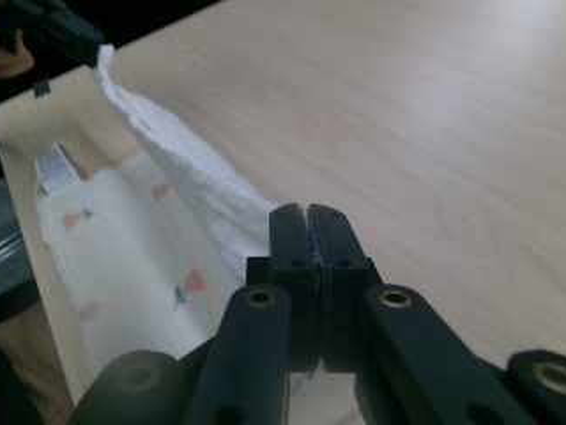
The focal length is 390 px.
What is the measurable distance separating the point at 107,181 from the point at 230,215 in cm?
20.5

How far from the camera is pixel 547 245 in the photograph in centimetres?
23.1

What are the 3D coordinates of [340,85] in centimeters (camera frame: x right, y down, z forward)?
(5.6, -12.5, 38.1)

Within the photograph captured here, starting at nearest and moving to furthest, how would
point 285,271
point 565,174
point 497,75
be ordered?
point 285,271
point 565,174
point 497,75

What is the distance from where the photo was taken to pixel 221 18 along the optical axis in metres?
0.554

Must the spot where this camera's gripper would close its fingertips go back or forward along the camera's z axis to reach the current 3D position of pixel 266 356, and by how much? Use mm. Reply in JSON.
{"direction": "back", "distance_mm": 56}

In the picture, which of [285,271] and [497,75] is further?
[497,75]

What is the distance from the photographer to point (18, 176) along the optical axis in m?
0.370

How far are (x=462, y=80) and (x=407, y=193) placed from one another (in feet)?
0.507

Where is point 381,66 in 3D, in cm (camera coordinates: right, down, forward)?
(10.0, -14.9, 39.3)

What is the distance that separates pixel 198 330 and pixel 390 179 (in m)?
0.169

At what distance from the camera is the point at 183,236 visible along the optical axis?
0.908ft

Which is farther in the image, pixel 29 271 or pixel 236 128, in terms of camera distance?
pixel 29 271

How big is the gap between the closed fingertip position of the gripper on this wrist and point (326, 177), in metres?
0.190

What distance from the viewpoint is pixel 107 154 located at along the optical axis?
368 millimetres

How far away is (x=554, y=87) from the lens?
1.071 ft

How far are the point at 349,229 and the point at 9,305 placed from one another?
1.691ft

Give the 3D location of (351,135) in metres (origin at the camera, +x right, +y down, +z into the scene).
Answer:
(0.057, -0.065, 0.326)

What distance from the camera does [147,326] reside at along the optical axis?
233 millimetres

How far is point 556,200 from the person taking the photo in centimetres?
25.1

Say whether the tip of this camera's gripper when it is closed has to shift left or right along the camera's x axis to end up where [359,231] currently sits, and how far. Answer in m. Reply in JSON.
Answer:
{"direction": "right", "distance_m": 0.046}

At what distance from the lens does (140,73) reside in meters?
0.479

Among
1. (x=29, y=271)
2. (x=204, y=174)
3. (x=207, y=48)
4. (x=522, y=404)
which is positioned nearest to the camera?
(x=522, y=404)

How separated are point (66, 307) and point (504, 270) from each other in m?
0.277

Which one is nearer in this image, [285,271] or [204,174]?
[285,271]

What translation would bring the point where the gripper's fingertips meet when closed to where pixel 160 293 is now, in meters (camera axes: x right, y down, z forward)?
(-0.085, 0.046, 0.135)

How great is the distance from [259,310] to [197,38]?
0.533 metres
